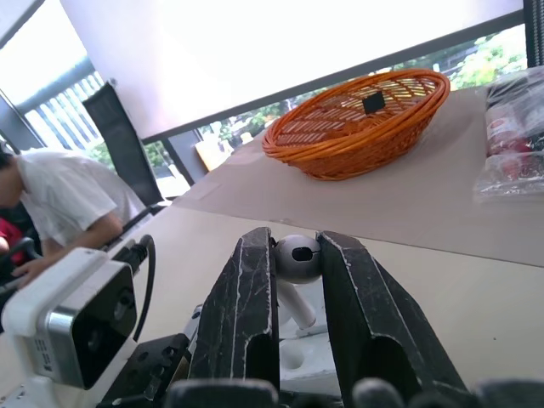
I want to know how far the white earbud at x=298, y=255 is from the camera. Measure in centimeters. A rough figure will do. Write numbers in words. nine centimetres
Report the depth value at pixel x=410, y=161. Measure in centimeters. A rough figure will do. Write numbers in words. forty-three centimetres
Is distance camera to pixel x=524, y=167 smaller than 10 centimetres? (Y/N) N
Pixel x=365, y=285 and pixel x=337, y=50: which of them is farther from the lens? pixel x=337, y=50
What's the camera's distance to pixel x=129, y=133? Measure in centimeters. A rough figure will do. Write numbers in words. one hundred twenty-two centimetres
